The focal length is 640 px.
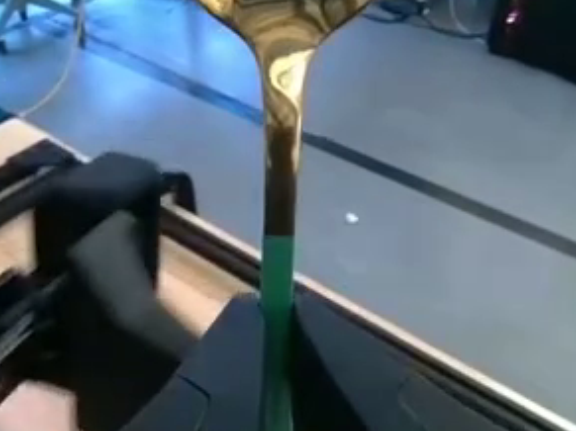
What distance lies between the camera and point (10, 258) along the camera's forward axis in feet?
2.197

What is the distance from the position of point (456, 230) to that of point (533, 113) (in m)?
0.848

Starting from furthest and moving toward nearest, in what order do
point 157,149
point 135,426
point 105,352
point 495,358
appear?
point 157,149 > point 495,358 > point 105,352 > point 135,426

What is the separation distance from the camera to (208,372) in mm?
76

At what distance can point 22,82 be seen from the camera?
2.927 meters

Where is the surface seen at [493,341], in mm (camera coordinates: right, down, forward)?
(528, 327, 1748)

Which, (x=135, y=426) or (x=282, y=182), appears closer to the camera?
(x=135, y=426)

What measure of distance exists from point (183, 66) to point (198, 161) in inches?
32.70

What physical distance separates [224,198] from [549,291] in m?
1.044

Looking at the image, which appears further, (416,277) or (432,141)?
(432,141)

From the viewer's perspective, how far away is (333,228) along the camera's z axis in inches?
82.74

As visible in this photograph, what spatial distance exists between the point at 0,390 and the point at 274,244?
10.5 centimetres

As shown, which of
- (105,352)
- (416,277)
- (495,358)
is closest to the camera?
(105,352)

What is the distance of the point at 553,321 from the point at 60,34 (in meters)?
2.763

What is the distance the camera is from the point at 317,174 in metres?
2.332

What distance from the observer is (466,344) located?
1.738 m

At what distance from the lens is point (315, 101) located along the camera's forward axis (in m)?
2.752

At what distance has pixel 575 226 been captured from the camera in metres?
2.123

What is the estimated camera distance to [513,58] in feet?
9.878

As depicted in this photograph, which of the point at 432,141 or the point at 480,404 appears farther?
the point at 432,141

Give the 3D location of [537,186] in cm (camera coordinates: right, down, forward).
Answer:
(83.6, -9.8, 229.1)

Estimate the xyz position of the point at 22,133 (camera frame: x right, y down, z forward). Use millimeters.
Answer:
(-361, -112, 843)

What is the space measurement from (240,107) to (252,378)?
2719mm
